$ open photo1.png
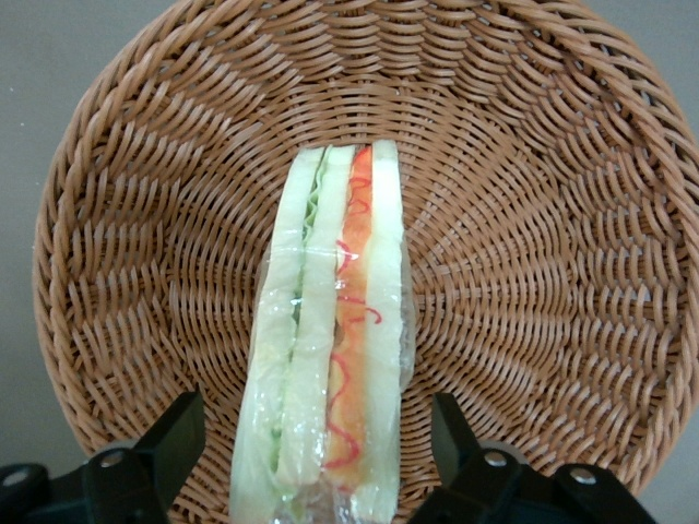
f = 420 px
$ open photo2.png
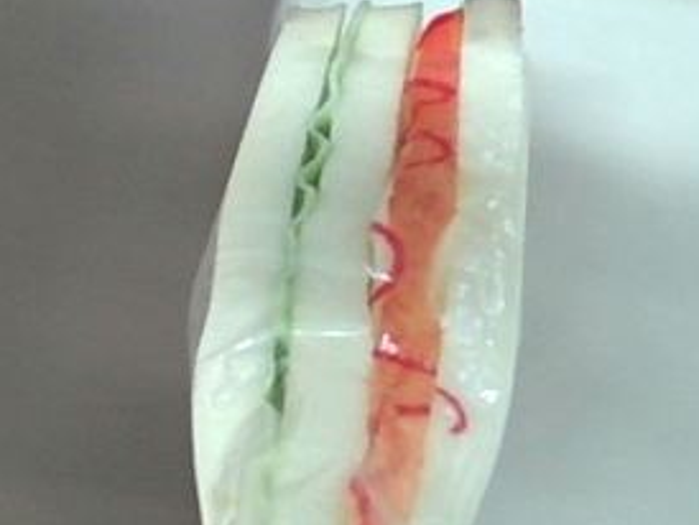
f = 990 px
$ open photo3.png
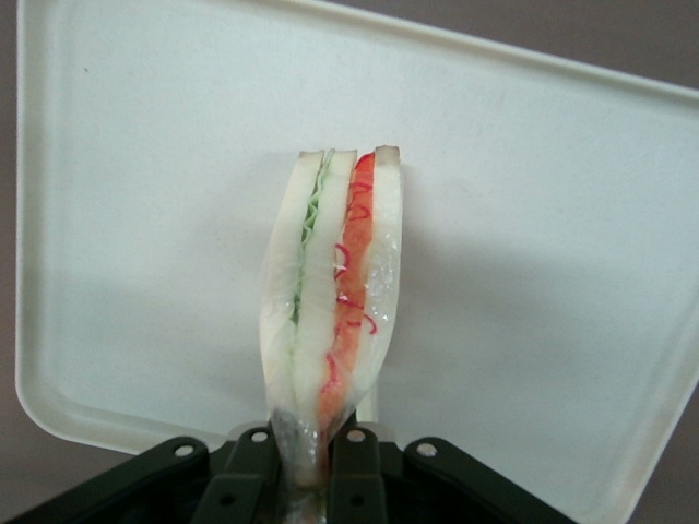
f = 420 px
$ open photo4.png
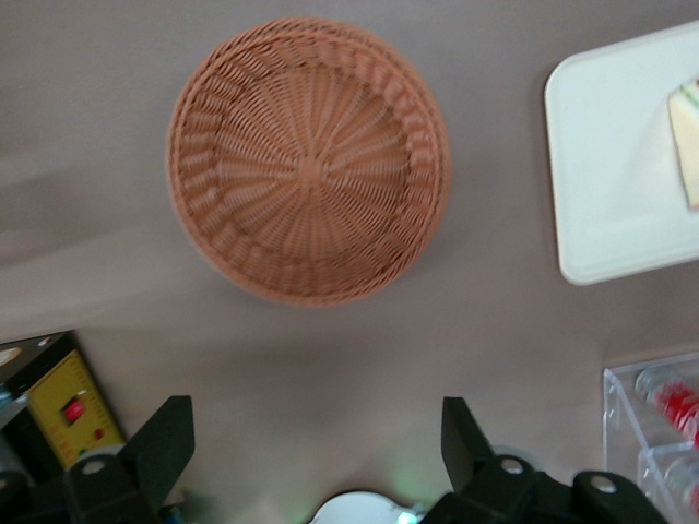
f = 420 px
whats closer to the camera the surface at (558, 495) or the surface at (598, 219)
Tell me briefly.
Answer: The surface at (558, 495) is nearer.
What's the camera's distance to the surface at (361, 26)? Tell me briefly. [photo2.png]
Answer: That's 17.1 centimeters.
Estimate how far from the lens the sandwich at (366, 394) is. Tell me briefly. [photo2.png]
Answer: Approximately 12.9 centimeters.
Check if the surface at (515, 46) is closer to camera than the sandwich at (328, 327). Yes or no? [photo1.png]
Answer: No
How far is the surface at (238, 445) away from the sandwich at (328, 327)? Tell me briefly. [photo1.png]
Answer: It's about 4.4 centimeters.
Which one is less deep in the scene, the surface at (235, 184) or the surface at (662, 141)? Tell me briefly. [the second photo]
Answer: The surface at (235, 184) is closer to the camera.
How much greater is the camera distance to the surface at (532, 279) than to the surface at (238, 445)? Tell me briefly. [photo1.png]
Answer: By about 8.8 centimeters.
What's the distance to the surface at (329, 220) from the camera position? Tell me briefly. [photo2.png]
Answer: About 14.3 centimeters.
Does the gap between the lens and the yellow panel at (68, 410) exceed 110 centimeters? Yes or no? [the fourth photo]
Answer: No
